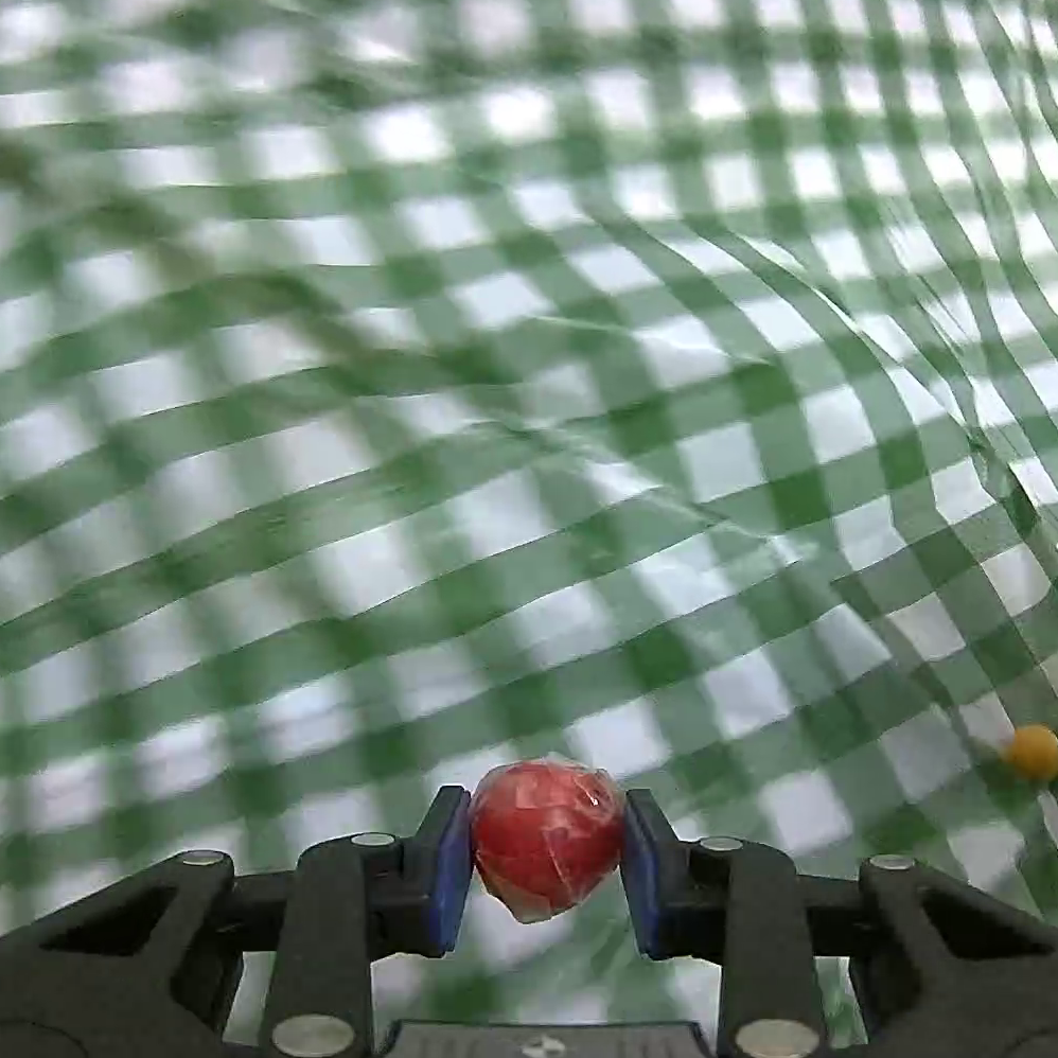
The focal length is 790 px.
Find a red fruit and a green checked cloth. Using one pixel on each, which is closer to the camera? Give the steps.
Red fruit: pixel (547, 818), depth ~ 13.2 cm
Green checked cloth: pixel (299, 374), depth ~ 33.2 cm
Compare the depths: 13.2 < 33.2
Answer: red fruit
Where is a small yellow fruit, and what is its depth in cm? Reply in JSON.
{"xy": [1036, 752], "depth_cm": 29.2}
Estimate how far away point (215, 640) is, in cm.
34.9
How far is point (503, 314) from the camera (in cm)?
35.8
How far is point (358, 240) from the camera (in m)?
0.33
